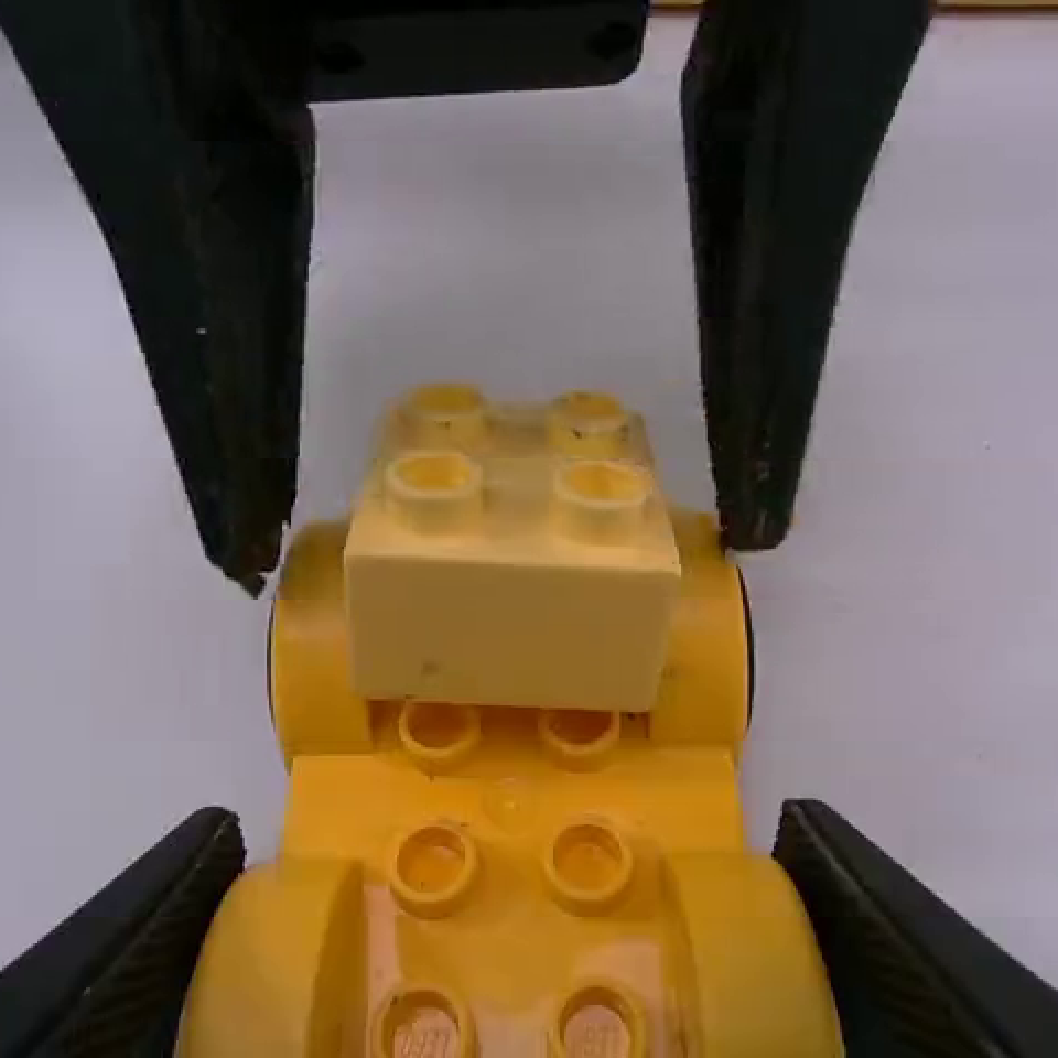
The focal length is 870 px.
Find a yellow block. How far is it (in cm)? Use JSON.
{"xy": [510, 541], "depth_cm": 8.5}
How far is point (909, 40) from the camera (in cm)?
7.6
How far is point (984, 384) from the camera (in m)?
0.166
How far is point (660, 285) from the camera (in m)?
0.192
